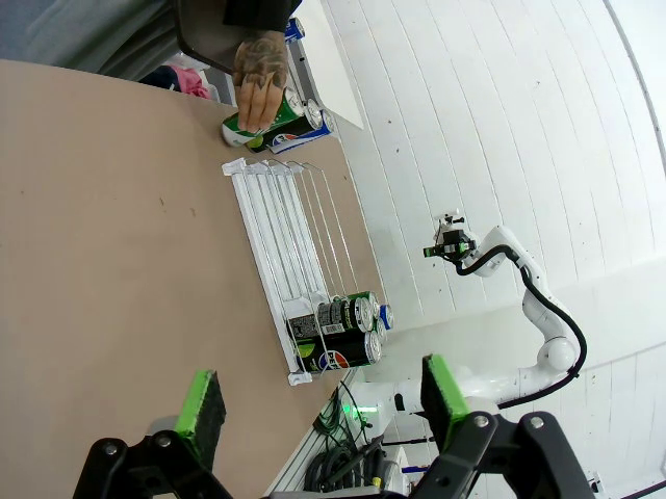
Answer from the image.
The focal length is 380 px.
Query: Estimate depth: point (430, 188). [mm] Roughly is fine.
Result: around 1635 mm
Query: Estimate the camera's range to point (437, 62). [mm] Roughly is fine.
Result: around 1492 mm
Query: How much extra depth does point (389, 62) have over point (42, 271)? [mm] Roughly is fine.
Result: around 1300 mm
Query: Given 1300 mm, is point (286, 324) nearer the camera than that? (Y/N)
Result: Y
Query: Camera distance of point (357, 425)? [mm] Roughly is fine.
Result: around 1106 mm
